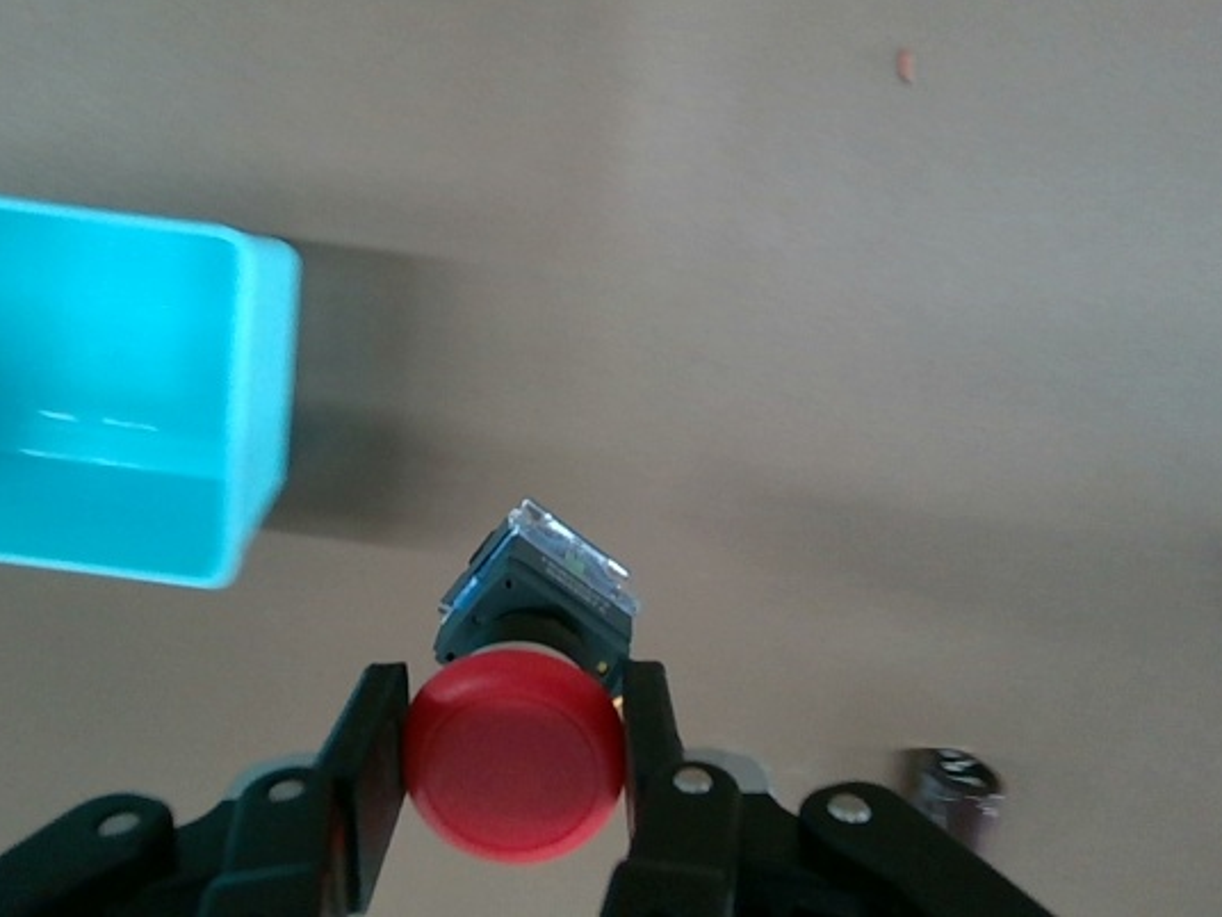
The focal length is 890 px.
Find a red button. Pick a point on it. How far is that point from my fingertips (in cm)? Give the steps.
Where the fingertips would meet: pixel (514, 713), depth ≈ 16.4 cm
Red button: pixel (514, 735), depth ≈ 13.9 cm
Forward = object depth - fingertip depth = 13.9 - 16.4 = -2.5 cm
Right of the fingertips ≈ 0.1 cm
Down from the fingertips ≈ -0.6 cm
Straight-line distance = √(forward² + right² + down²) = √((-2.5)² + 0.1² + (-0.6)²) = 2.6 cm
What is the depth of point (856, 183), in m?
0.313
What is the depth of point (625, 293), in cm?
32.1
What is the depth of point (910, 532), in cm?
34.0
